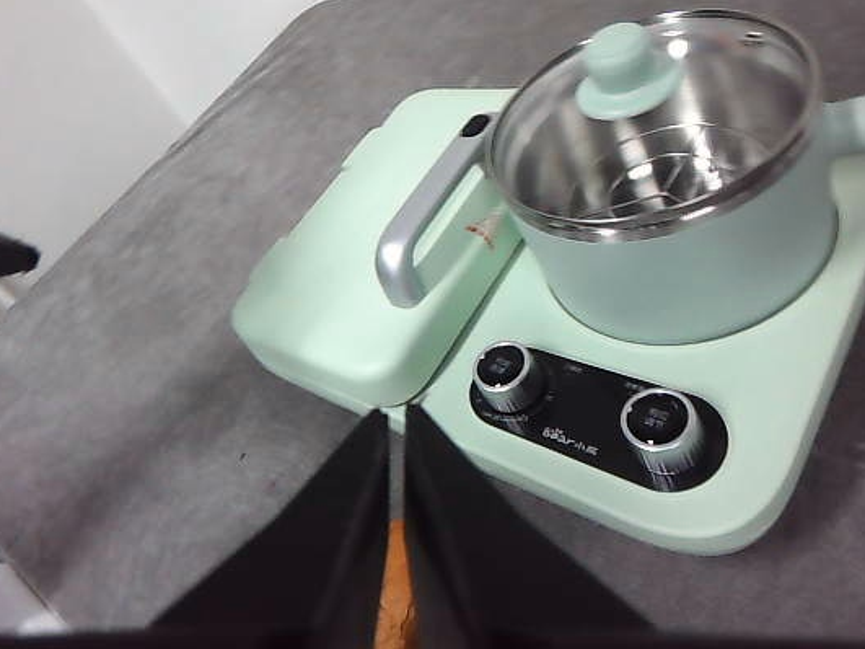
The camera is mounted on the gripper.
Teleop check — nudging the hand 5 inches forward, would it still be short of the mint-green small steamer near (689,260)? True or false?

true

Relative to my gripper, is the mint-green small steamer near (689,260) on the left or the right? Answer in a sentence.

I'd say right.

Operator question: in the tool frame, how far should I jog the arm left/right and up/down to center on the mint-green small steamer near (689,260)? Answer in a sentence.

Move 5.2 inches to the right and 1.9 inches down.

